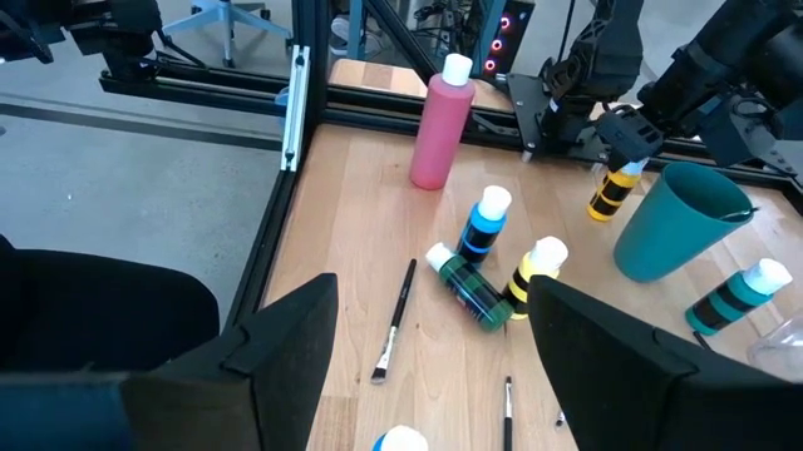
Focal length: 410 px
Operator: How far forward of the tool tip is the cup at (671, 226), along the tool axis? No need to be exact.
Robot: roughly 11 in
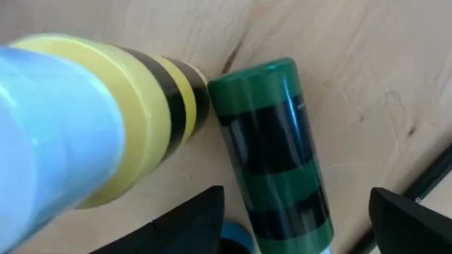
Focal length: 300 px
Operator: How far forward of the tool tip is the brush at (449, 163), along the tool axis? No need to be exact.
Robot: roughly 1 in
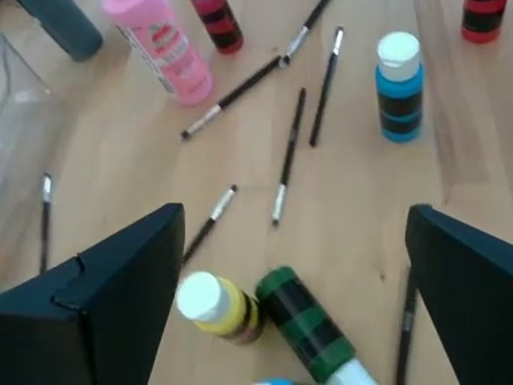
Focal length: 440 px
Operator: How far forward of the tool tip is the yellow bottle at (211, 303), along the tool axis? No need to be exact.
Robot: roughly 4 in
